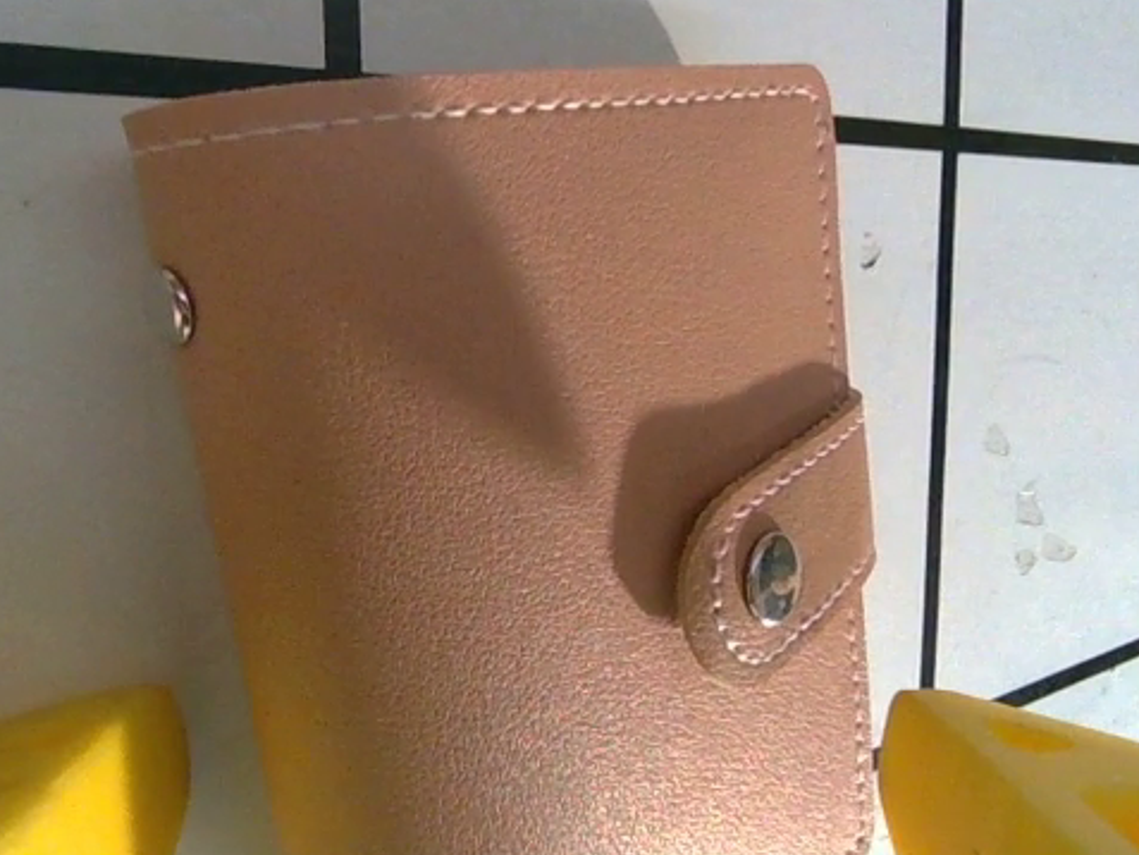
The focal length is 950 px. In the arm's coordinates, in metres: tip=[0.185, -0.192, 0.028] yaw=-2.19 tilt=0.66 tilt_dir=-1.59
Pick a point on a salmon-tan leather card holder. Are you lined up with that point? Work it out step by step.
Salmon-tan leather card holder: at (528, 421)
Spot straight below the gripper: (530, 733)
Offset right in the picture ≈ -0.004 m
Offset up in the picture ≈ 0.032 m
Picture right, in the arm's axes = (cos(yaw), sin(yaw)) = (cos(-2.19), sin(-2.19)) = (-0.580, -0.814)
Picture up, in the arm's axes = (-sin(yaw), cos(yaw)) = (0.814, -0.580)
Move = offset right · picture right + offset up · picture up = -0.004 · (-0.580, -0.814) + 0.032 · (0.814, -0.580) = (0.028, -0.015) m
Target = tip + move = (0.185, -0.192) + (0.028, -0.015) = (0.213, -0.207) m
Length of the move = √(0.028² + (-0.015)²) = 0.032 m
Lined up (within 0.02 m)? 0.032 ≥ 0.02, so no
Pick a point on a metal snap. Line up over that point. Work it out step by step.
Metal snap: at (772, 576)
Spot straight below the gripper: (530, 733)
Offset right in the picture ≈ 0.025 m
Offset up in the picture ≈ 0.014 m
Picture right, in the arm's axes = (cos(yaw), sin(yaw)) = (cos(-2.19), sin(-2.19)) = (-0.580, -0.814)
Picture up, in the arm's axes = (-sin(yaw), cos(yaw)) = (0.814, -0.580)
Move = offset right · picture right + offset up · picture up = 0.025 · (-0.580, -0.814) + 0.014 · (0.814, -0.580) = (-0.003, -0.028) m
Target = tip + move = (0.185, -0.192) + (-0.003, -0.028) = (0.182, -0.220) m
Length of the move = √((-0.003)² + (-0.028)²) = 0.028 m
Lined up already (within 0.02 m)? 0.028 ≥ 0.02, so no
